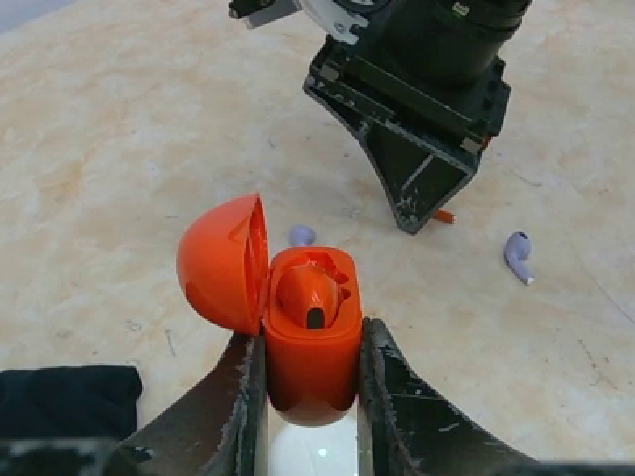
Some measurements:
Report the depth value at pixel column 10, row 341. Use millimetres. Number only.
340
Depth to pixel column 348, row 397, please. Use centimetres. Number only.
13
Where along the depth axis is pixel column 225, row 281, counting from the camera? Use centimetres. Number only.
12
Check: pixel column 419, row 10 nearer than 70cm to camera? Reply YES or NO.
YES
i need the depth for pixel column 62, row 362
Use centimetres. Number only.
33
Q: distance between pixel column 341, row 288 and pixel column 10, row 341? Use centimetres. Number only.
27
